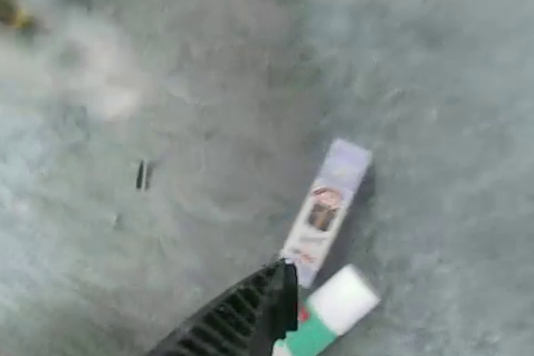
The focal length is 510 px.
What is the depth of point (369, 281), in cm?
20.9
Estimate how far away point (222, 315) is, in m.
0.111
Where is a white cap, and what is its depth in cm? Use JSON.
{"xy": [345, 297], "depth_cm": 20.3}
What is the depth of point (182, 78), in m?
0.221
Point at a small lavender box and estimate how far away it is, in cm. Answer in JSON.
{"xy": [333, 190], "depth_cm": 20.0}
